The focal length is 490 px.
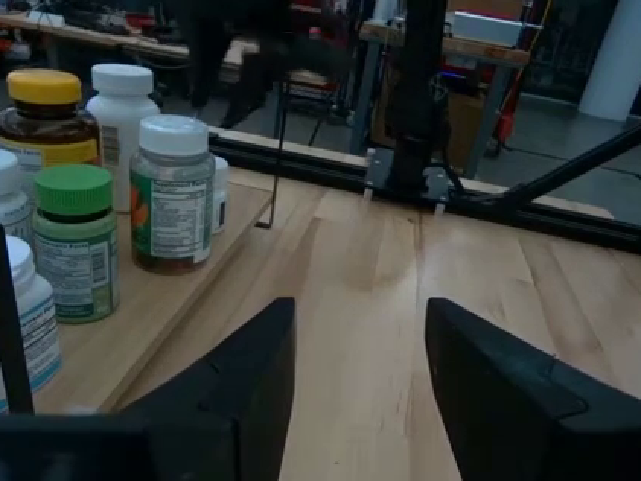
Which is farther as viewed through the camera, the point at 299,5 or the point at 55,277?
the point at 299,5

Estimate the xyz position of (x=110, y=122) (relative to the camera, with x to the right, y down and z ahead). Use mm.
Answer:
(-187, -105, 439)

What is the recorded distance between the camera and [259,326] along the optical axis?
8.7 centimetres

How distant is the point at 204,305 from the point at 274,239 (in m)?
0.157

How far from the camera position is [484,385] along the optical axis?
0.078 m

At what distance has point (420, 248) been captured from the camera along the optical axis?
2.052ft

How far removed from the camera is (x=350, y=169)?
0.807 metres

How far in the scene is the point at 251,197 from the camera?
580 millimetres

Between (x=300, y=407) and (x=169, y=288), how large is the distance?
0.450 ft

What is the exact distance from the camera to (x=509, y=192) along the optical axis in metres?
0.756

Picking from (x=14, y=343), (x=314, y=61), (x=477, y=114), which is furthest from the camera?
(x=477, y=114)

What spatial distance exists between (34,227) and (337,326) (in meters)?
0.255

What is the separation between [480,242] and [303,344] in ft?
1.178

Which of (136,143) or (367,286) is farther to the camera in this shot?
(367,286)

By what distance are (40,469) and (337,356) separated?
15.29 inches

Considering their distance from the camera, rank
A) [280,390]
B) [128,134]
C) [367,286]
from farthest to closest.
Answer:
[367,286] → [128,134] → [280,390]

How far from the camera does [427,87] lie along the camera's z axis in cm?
64.4

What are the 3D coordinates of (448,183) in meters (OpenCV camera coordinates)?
(0.206, -0.092, 0.792)

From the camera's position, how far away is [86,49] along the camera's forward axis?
305.5 centimetres

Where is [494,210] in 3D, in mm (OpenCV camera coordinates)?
(266, -46, 752)

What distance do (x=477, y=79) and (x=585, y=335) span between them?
273.8cm

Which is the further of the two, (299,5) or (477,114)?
(477,114)

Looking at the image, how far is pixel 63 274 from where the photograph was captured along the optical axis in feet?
1.027
